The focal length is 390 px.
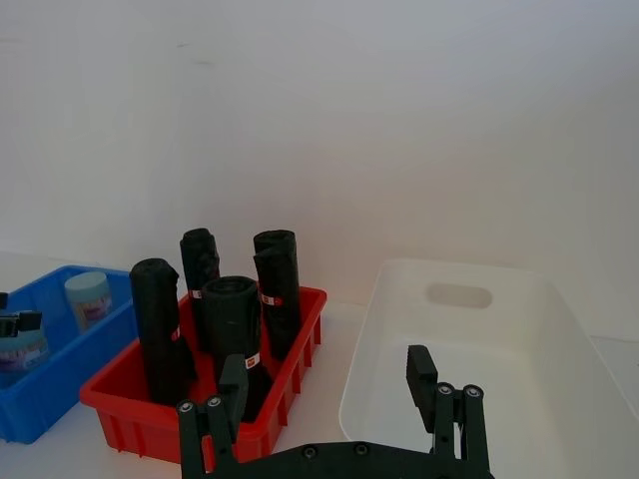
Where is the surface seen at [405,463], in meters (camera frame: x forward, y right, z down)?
(0.106, 0.024, 0.061)

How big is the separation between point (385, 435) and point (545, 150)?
368mm

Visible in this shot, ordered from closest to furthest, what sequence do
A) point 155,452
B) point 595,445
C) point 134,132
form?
point 595,445 < point 155,452 < point 134,132

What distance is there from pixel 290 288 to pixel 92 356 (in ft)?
0.76

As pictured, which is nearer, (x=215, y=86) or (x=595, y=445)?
(x=595, y=445)

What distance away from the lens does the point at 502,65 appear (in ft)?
1.45

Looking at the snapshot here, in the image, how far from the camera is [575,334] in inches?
14.08

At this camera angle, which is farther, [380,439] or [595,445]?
[380,439]

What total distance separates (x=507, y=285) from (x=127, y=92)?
1.967ft

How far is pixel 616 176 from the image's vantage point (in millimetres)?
449

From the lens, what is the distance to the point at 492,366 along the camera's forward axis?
1.517 feet

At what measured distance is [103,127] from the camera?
62.7 centimetres

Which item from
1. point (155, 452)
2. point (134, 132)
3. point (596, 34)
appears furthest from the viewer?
point (134, 132)

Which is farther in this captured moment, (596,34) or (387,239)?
(387,239)

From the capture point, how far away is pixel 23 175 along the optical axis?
712 mm

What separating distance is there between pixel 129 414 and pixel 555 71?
1.788 ft

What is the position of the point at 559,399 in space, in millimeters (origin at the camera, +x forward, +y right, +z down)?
(372, 231, 153)

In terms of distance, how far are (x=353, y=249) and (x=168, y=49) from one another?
390 millimetres

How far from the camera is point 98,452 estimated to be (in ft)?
1.21

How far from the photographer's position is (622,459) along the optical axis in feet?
0.88

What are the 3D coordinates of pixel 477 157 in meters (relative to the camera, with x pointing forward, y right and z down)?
(0.486, 0.198, -0.103)

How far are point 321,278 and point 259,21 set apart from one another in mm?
371

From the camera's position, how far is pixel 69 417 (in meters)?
0.40
